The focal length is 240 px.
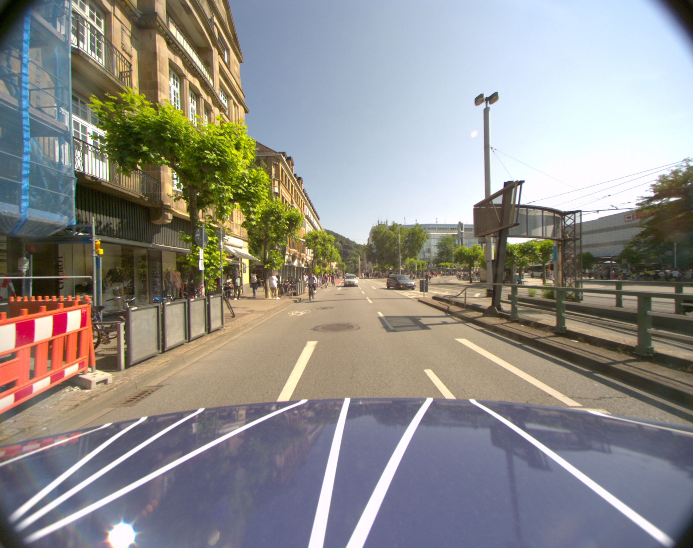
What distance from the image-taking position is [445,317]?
10.1 m

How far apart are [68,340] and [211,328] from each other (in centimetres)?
330

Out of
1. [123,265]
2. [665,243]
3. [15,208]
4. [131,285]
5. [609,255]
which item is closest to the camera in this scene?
[15,208]

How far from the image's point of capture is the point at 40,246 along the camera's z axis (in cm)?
516

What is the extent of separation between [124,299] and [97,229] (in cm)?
291

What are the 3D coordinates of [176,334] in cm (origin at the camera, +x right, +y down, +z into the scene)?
(-357, 120, 507)

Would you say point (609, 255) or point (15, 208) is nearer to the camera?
point (15, 208)

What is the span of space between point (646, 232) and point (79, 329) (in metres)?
54.8

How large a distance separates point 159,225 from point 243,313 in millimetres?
4913

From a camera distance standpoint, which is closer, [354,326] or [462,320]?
[354,326]

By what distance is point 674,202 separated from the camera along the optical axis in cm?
3050

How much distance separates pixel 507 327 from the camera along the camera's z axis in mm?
7208

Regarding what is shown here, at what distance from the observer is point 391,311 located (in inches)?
487

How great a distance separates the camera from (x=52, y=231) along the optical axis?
506 centimetres

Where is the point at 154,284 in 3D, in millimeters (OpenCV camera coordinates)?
(-8006, 304, 10056)

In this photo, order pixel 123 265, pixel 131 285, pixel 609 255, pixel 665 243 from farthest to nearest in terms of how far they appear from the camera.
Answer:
pixel 609 255
pixel 665 243
pixel 131 285
pixel 123 265

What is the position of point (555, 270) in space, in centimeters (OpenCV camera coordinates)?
(880, -27, 1033)

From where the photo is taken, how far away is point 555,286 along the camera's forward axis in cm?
1043

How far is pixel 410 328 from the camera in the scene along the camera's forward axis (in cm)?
839

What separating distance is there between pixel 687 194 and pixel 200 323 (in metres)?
49.1

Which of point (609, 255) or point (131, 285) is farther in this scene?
point (609, 255)

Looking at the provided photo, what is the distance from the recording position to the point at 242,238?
18317mm

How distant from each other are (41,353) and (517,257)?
32.5 m
